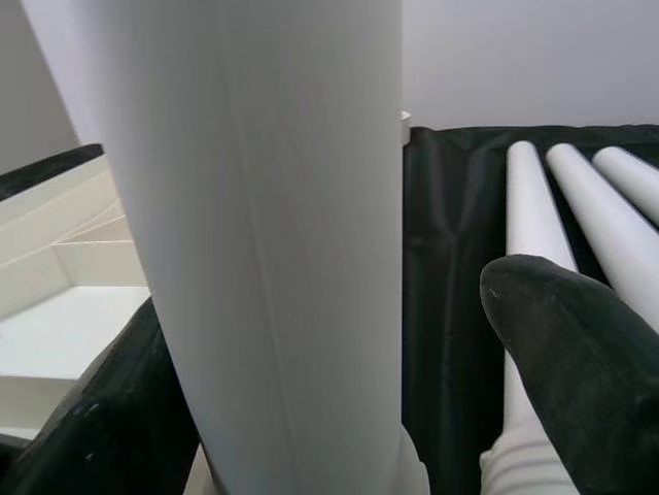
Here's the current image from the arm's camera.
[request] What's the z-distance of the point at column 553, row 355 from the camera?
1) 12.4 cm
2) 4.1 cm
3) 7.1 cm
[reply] 3
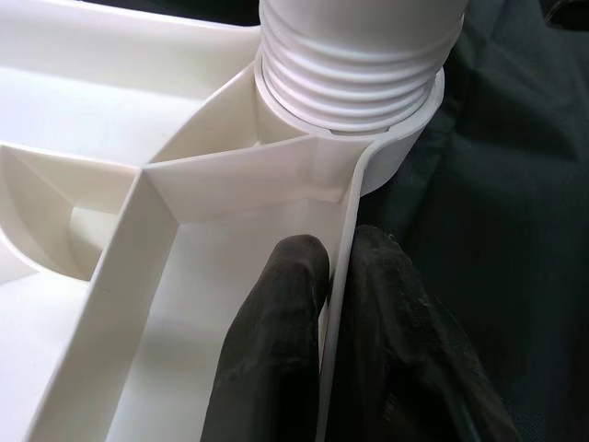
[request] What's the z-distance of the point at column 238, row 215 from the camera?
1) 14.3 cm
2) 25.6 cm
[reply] 1
